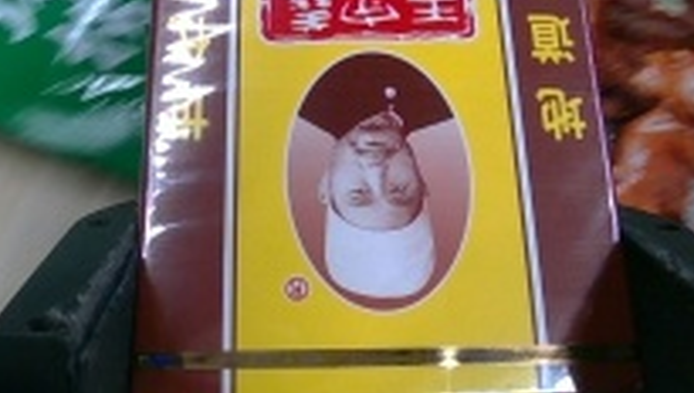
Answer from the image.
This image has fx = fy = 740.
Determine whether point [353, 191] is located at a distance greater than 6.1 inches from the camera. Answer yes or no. No.
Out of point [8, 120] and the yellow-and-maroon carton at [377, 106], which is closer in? The yellow-and-maroon carton at [377, 106].
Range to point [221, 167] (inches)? 3.5 inches.
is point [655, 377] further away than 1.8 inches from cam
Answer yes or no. Yes.
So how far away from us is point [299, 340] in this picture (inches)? 3.2 inches.
